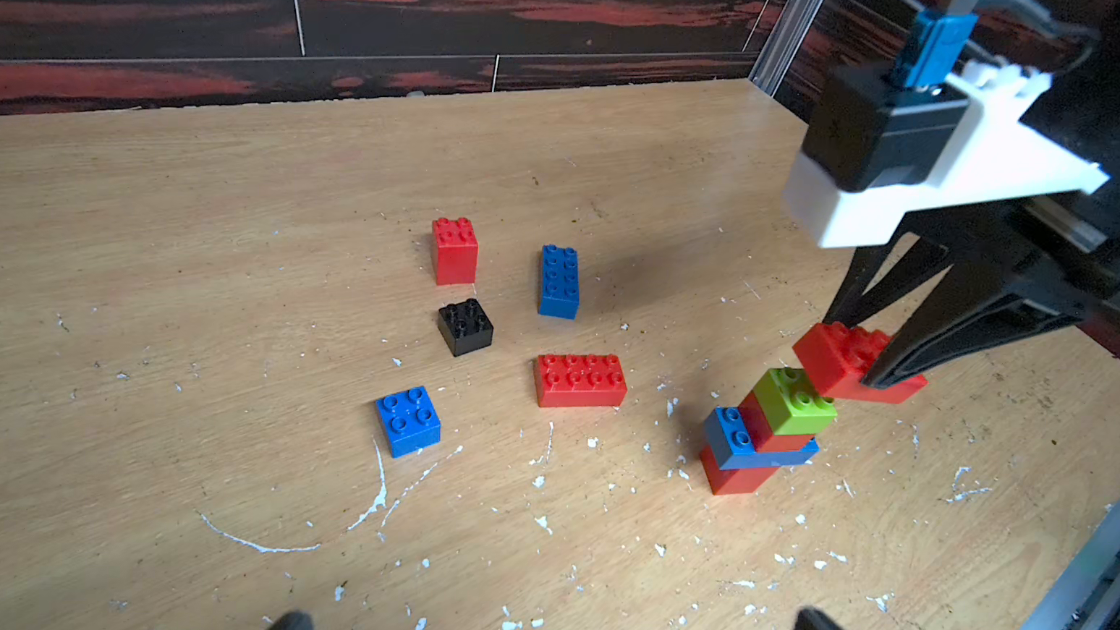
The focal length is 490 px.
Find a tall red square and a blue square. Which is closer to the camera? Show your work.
Tall red square: at (454, 249), depth ≈ 38.1 cm
Blue square: at (407, 419), depth ≈ 30.3 cm
Compare the depths: 30.3 < 38.1
Closer to the camera: blue square
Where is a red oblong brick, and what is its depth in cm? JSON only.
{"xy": [838, 357], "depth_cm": 23.8}
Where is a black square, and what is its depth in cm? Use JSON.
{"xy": [465, 325], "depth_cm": 35.7}
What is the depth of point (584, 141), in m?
0.595
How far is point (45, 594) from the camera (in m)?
0.233
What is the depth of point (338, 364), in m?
0.339
